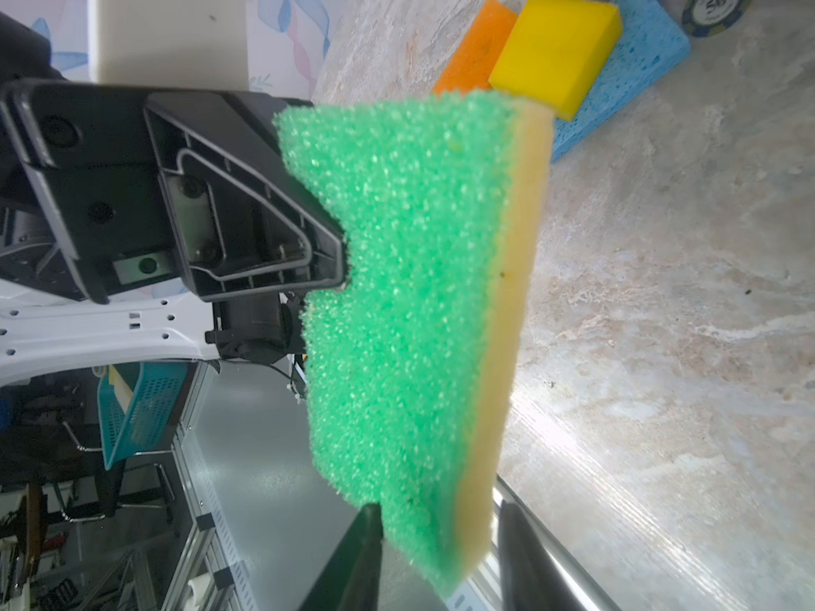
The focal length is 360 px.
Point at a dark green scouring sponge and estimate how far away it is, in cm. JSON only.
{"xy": [429, 176], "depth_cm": 7.2}
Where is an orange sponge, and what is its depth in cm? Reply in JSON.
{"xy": [468, 69], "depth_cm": 36.4}
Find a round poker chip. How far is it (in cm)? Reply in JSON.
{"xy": [712, 18], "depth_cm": 25.5}
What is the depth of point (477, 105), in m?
0.063
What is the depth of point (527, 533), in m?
0.078
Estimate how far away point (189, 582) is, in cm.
69.2
